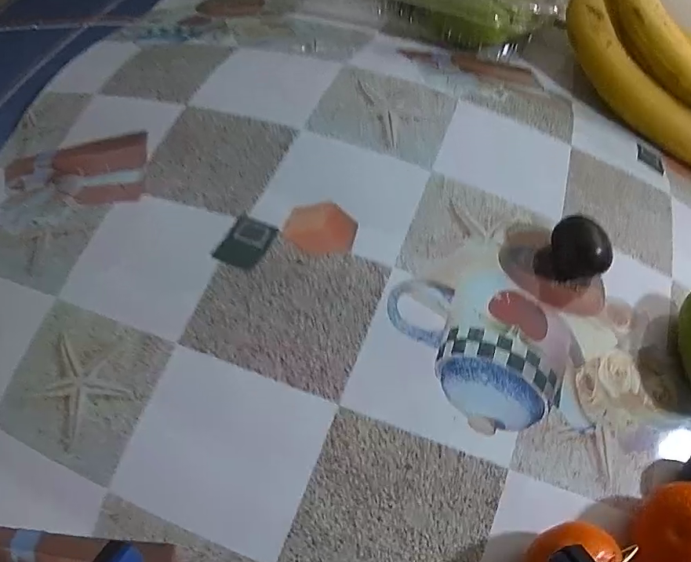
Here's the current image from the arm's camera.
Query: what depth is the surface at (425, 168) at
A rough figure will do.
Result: 23 centimetres
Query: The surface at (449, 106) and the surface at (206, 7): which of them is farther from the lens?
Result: the surface at (206, 7)
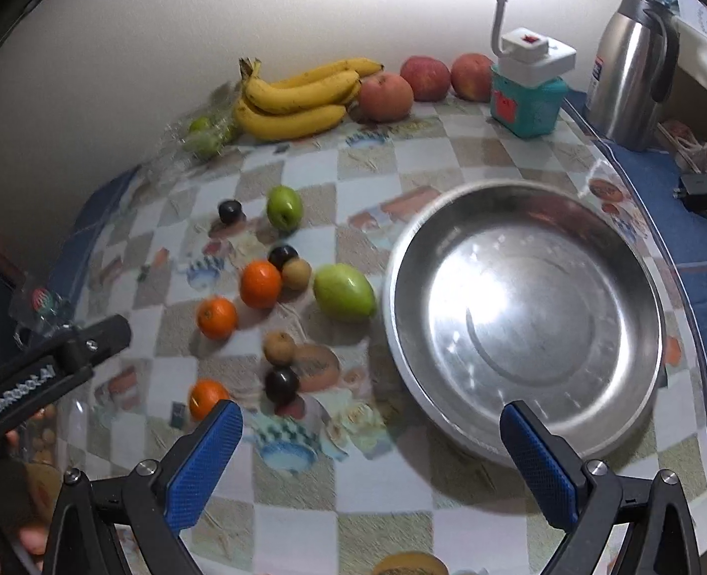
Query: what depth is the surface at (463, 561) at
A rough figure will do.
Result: 13 centimetres
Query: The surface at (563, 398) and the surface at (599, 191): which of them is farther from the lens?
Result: the surface at (599, 191)
